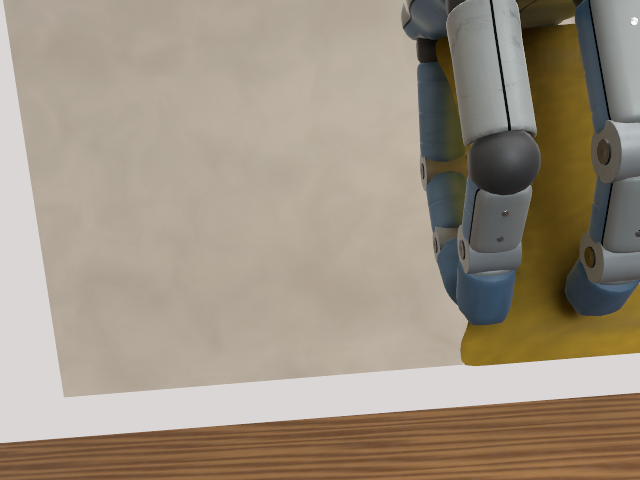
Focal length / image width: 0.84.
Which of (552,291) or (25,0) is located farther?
(25,0)

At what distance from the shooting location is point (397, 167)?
2.697 m

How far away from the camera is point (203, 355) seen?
2838 millimetres

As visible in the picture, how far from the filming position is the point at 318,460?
197.6 cm

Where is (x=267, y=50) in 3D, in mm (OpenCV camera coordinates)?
(-258, -929, 2656)

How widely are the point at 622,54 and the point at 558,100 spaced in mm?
45

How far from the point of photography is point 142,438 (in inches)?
90.56

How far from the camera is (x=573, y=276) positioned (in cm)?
17.7

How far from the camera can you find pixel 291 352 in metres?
2.820

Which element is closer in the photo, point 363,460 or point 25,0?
point 363,460

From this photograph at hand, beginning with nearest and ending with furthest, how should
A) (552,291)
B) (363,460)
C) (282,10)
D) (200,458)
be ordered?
(552,291) → (363,460) → (200,458) → (282,10)

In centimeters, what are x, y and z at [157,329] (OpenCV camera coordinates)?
(-84.9, 46.8, 283.0)

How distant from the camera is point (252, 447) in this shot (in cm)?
212.4

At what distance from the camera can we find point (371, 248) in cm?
274.6

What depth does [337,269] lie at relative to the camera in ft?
9.068

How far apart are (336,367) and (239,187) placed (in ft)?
3.462

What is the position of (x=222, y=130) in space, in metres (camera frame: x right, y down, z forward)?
(-0.487, -0.547, 2.706)

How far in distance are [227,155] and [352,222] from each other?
2.339ft

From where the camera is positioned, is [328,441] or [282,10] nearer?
[328,441]

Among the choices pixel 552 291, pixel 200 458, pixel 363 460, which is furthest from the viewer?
pixel 200 458

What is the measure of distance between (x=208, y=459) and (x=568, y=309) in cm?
210.3

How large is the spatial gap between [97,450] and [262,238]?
1197mm

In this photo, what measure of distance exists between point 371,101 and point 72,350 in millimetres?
2018
